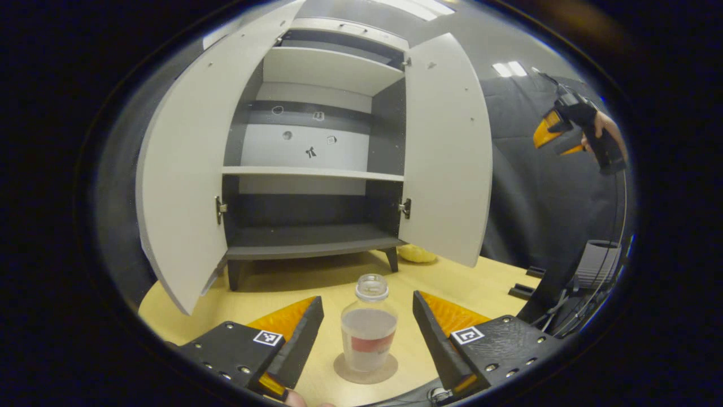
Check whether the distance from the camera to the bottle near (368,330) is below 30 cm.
Yep.
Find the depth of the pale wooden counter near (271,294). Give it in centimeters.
36.4 cm.
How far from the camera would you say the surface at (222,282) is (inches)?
13.8 in.
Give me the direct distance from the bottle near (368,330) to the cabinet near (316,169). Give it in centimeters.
36.4 cm.
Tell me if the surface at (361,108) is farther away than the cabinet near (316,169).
Yep.
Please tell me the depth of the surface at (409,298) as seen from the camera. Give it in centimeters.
40.0 cm.
